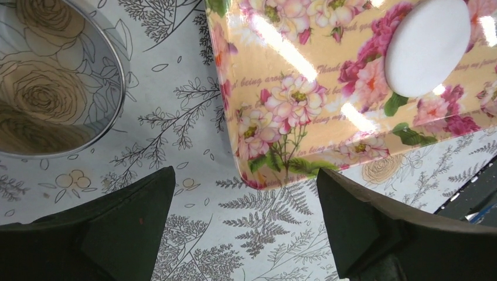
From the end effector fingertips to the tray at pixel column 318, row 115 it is 6.5 centimetres.
